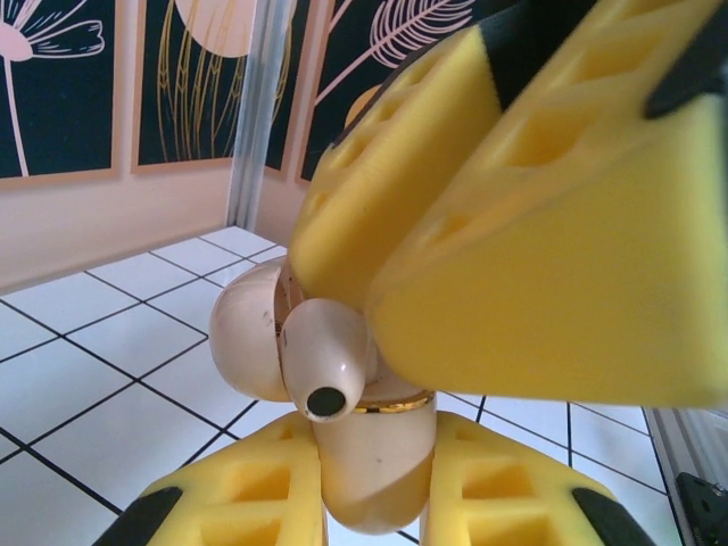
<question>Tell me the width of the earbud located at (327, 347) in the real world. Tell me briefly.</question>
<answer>1.5 centimeters</answer>
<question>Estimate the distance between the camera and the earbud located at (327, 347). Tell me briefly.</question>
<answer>Approximately 6.5 centimeters.</answer>
